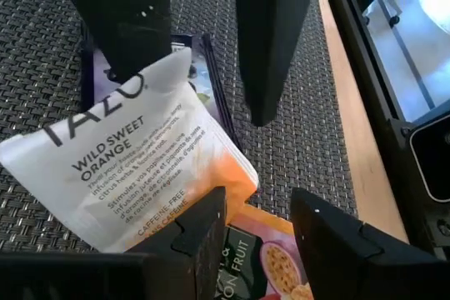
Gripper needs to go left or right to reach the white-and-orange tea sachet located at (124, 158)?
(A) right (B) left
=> (B) left
